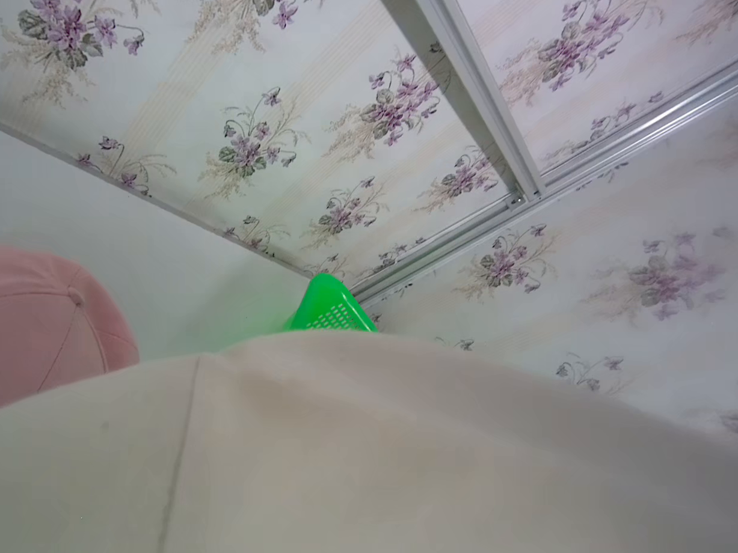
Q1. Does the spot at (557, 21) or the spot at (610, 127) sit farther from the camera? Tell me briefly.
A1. The spot at (610, 127), it's more distant.

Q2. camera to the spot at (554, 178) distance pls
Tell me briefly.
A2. About 77.8cm from the camera.

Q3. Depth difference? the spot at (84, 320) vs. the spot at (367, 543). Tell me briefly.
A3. 11.3cm.

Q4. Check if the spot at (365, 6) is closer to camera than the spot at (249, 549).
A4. No.

